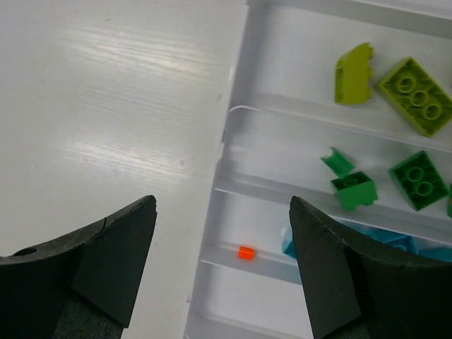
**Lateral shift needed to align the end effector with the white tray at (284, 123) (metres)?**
Right by 0.056 m.

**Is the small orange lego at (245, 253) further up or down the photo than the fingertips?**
Down.

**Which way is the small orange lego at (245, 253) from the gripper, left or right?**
Right.

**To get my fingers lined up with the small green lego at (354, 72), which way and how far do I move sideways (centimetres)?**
Right by 10.3 cm.

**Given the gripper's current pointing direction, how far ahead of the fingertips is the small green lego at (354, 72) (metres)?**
0.121 m.

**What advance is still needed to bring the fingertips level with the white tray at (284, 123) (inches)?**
4.9 in.

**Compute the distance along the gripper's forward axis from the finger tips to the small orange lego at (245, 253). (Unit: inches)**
1.5 in.

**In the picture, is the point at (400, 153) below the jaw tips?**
No.

